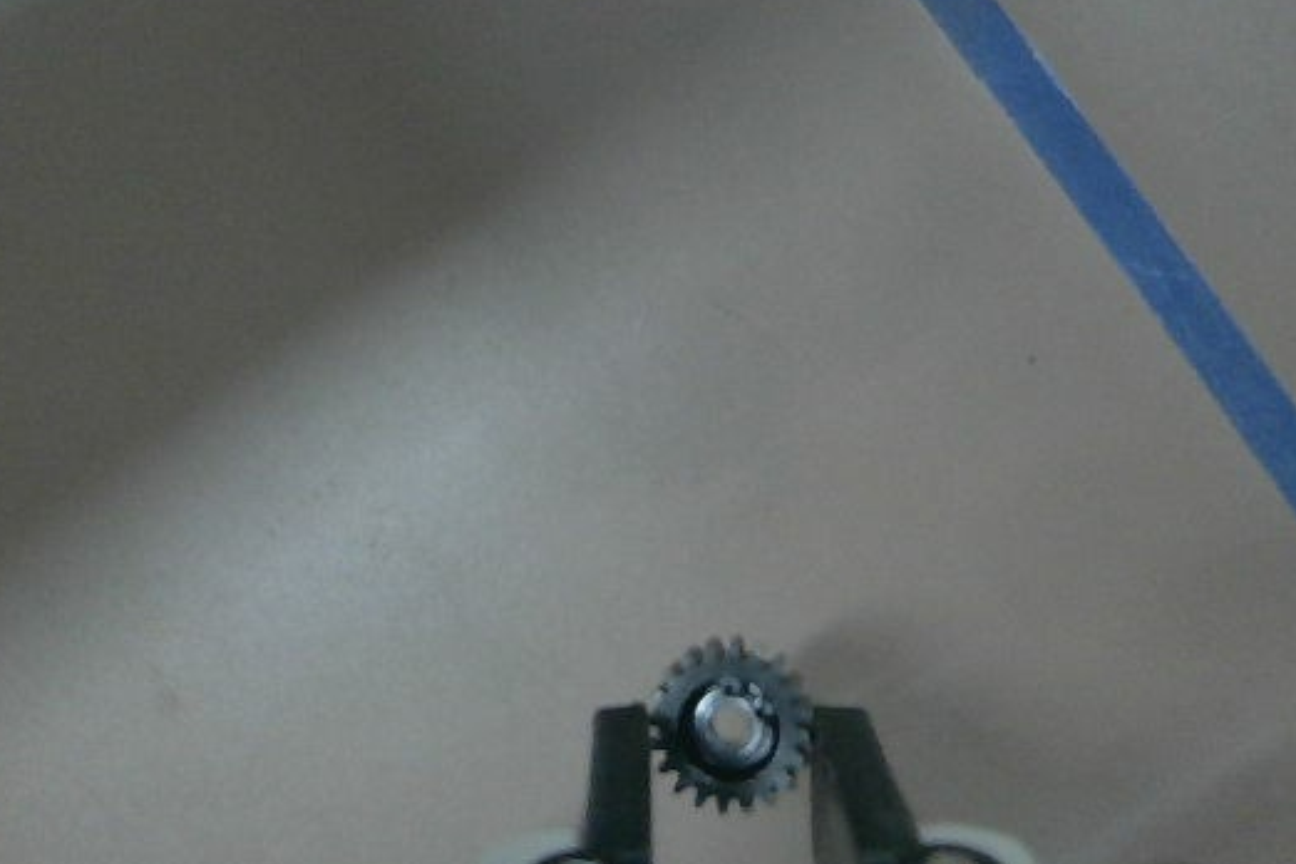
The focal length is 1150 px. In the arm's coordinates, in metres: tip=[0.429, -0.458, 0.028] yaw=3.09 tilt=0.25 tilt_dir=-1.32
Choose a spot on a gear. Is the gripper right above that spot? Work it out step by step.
Gear: pixel (731, 713)
Going straight down, the gripper lands at: (730, 780)
Gap right in the picture ~ 0.001 m
Gap up in the picture ~ 0.009 m
Picture right, in the arm's axes = (cos(yaw), sin(yaw)) = (cos(3.09), sin(3.09)) = (-0.999, 0.052)
Picture up, in the arm's axes = (-sin(yaw), cos(yaw)) = (-0.052, -0.999)
Move = gap right * picture right + gap up * picture up = 0.001 * (-0.999, 0.052) + 0.009 * (-0.052, -0.999) = (-0.001, -0.009) m
Target = tip + move = (0.429, -0.458) + (-0.001, -0.009) = (0.428, -0.467) m
Distance to move = sqrt((-0.001)**2 + (-0.009)**2) = 0.009 m
Lined up (within 0.02 m)? 0.009 < 0.02, so yes
